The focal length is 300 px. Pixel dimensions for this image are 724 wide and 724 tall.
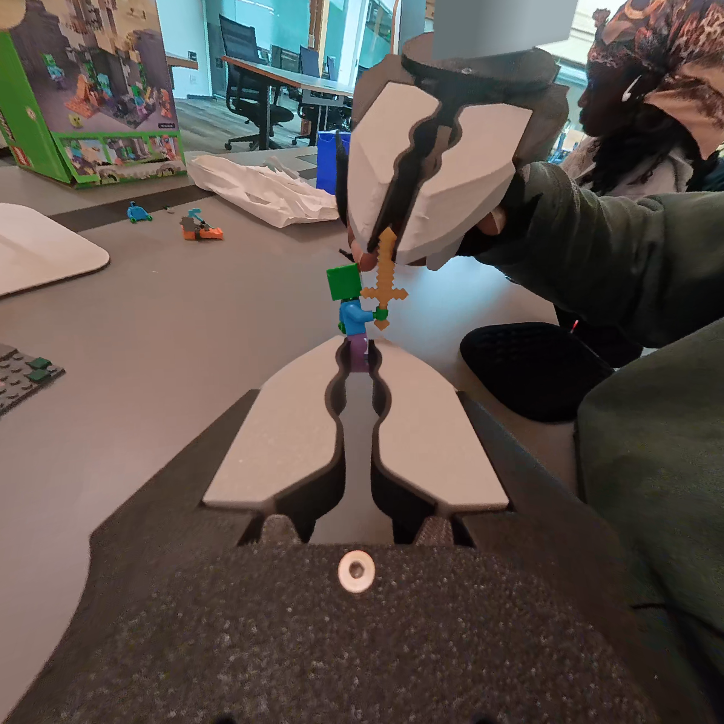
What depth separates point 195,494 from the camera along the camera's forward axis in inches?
2.51

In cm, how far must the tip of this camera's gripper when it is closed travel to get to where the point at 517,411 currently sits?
20.8

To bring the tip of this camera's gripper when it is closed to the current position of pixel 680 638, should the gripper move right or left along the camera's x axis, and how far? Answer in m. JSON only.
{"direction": "right", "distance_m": 0.152}

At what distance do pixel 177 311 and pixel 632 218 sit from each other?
1.399 ft

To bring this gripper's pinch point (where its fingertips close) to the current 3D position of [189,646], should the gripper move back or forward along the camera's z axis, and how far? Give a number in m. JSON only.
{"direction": "back", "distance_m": 0.103}

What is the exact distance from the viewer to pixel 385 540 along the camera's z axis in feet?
0.58

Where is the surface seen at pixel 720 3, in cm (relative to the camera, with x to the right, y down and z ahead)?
(70.1, -70.1, 59.4)

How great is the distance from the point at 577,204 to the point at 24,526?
0.41 metres

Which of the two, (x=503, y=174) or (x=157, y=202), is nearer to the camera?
(x=503, y=174)

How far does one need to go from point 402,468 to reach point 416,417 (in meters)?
0.02

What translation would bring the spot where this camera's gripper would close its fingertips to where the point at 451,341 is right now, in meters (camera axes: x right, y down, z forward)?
(0.102, -0.014, 0.200)

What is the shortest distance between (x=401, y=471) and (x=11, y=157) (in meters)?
2.83

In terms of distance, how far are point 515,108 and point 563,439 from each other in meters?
0.26

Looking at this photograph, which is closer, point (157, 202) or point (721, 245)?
point (721, 245)

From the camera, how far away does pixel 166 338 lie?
0.25 m

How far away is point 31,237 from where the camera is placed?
0.30 metres

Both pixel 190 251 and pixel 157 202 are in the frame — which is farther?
pixel 157 202

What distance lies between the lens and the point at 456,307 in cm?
40.6

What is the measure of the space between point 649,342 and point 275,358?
1.255 feet

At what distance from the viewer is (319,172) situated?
2.025 ft

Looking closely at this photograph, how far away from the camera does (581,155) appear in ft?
2.88

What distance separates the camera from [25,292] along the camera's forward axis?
0.25 m

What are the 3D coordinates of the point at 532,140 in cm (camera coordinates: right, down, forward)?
(6.5, -8.4, 11.5)

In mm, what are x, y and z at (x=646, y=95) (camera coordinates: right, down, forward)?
(640, -599, 682)

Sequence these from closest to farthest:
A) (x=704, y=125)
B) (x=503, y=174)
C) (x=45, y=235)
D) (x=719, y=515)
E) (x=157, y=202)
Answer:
(x=503, y=174) < (x=719, y=515) < (x=45, y=235) < (x=157, y=202) < (x=704, y=125)

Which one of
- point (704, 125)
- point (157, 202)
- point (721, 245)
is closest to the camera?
point (721, 245)

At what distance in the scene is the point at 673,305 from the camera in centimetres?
28.7
